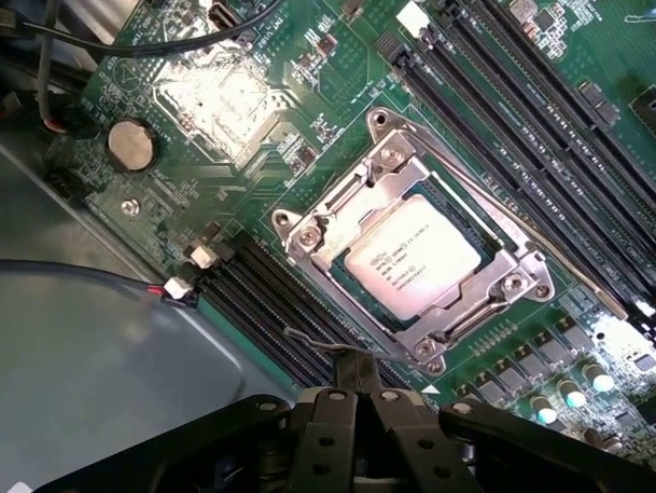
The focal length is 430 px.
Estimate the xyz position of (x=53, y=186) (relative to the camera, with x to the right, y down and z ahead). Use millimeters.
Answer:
(-118, -26, 179)

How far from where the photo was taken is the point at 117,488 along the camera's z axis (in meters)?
0.072

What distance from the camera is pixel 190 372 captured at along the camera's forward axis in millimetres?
192

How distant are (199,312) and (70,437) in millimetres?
88

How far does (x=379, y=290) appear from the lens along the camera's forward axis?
17.4cm

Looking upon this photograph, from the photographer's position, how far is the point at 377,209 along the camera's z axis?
16.4cm

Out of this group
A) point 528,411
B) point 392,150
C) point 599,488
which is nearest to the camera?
point 599,488

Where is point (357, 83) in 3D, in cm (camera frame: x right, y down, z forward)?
(1.1, -6.0, 15.7)

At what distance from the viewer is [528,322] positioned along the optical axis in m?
0.176

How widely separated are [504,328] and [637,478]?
10.5 centimetres

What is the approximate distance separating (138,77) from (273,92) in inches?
2.21

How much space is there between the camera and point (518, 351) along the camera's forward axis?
0.591ft

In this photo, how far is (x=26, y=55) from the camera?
0.589ft

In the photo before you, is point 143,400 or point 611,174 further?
point 143,400

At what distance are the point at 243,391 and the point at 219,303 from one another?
0.136ft

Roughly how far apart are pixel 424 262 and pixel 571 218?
5.7cm

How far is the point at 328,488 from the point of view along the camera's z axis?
7.1cm

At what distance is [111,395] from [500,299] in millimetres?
178

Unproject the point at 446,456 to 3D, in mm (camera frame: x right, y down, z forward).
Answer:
(23, 40, 81)

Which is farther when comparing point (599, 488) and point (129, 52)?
point (129, 52)

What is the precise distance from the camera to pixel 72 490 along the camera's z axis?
71mm

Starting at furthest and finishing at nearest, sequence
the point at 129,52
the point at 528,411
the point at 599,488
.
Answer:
the point at 528,411 → the point at 129,52 → the point at 599,488

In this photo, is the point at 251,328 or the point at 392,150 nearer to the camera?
the point at 392,150
